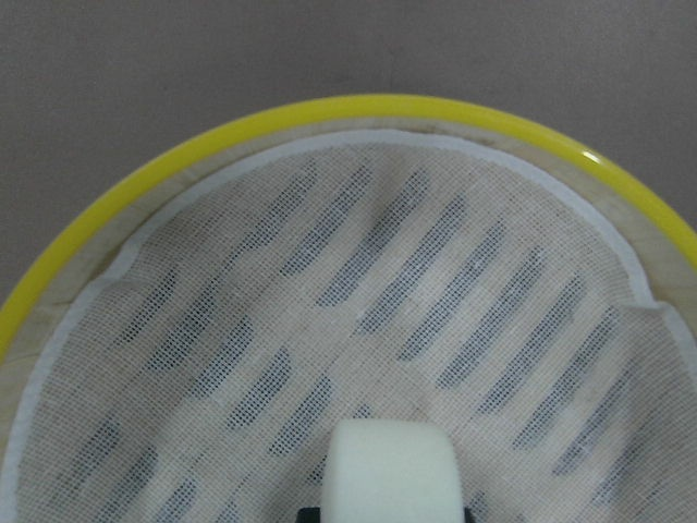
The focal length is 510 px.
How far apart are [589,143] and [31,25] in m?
0.215

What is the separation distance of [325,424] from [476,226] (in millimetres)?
86

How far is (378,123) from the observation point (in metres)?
0.165

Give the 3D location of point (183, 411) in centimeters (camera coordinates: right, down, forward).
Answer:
(-5.5, 4.9, 16.8)

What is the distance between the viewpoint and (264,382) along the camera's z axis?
6.71 inches

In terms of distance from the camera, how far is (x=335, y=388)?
171 millimetres

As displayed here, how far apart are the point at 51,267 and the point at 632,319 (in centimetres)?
19.2

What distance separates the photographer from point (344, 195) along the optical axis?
0.170 meters

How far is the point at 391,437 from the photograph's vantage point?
0.132 meters

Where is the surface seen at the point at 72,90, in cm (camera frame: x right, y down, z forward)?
(-10.3, -6.4, 18.8)

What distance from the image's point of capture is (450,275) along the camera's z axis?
175mm

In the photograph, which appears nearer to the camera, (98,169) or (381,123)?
(381,123)

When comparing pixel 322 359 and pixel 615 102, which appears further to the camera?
pixel 615 102

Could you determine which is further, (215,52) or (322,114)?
(215,52)

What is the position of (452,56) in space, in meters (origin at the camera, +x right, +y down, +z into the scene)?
(0.040, -0.079, 0.193)

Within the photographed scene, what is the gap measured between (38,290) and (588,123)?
0.655 ft

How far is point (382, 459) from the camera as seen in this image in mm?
127

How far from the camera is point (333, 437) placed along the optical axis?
13.3 centimetres

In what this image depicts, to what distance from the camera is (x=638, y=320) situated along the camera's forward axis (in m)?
0.177

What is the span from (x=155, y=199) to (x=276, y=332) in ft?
0.191

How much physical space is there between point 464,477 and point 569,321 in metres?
0.065
